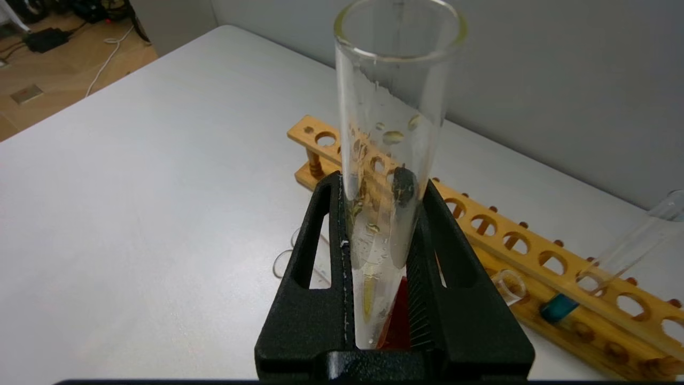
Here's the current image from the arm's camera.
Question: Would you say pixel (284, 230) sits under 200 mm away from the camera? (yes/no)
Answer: no

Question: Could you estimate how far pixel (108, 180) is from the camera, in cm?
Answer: 44.5 cm

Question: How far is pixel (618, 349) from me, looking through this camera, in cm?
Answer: 30.8 cm

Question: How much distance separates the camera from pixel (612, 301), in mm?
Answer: 260 mm

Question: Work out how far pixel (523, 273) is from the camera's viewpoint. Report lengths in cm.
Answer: 34.7 cm

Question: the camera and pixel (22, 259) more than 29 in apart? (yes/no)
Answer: no

